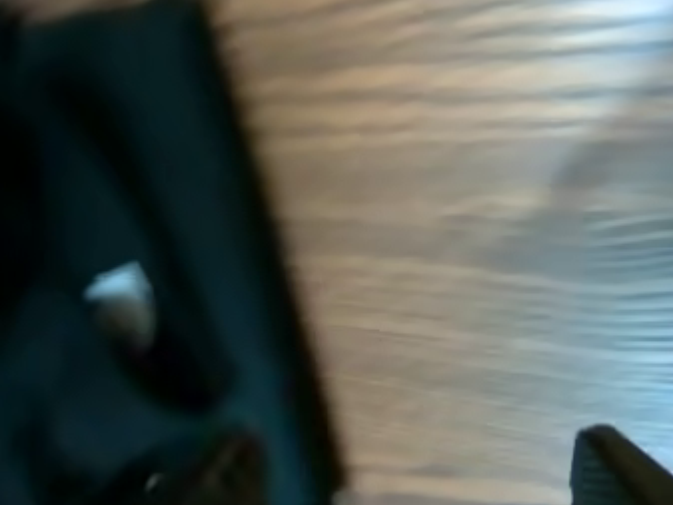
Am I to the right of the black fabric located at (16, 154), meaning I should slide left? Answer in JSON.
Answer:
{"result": true}
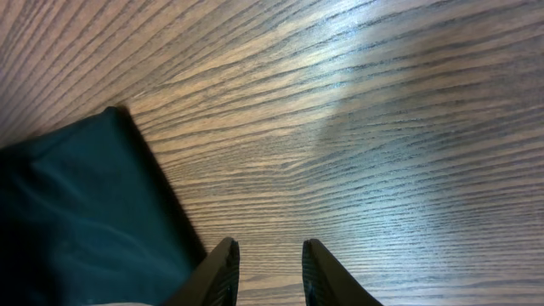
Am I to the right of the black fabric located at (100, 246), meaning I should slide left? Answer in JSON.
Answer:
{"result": true}
